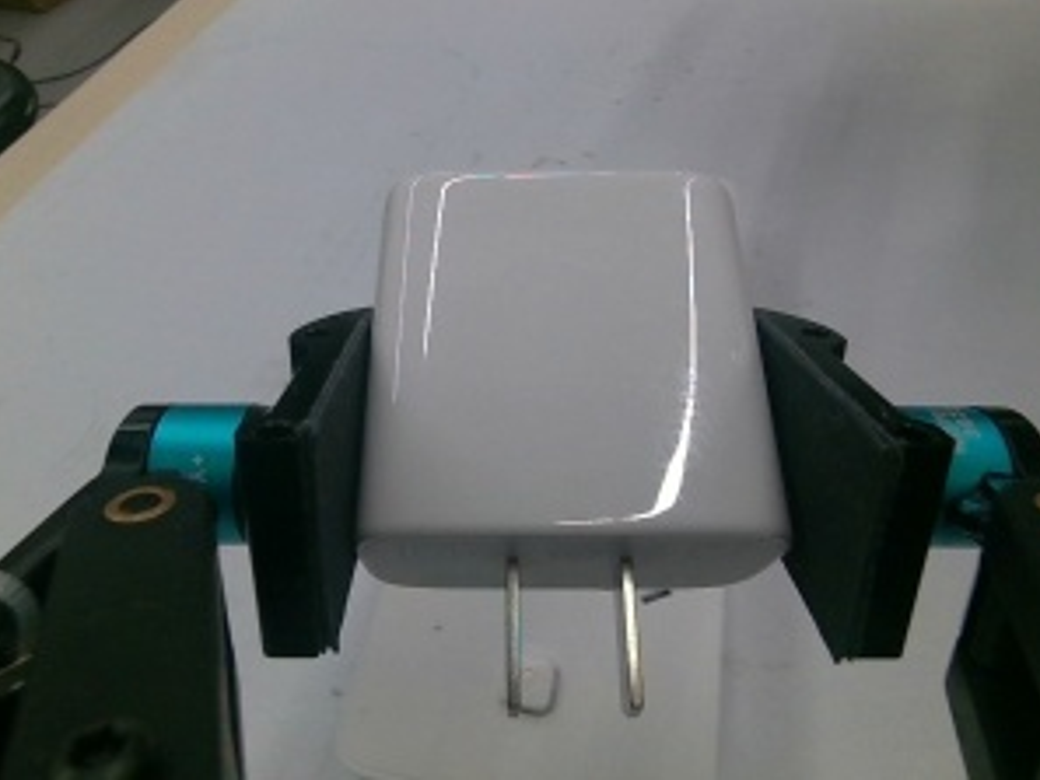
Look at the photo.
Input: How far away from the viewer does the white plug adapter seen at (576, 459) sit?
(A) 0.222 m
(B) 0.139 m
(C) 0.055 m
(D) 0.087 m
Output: (D)
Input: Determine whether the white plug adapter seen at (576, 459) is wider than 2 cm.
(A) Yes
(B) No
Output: (A)
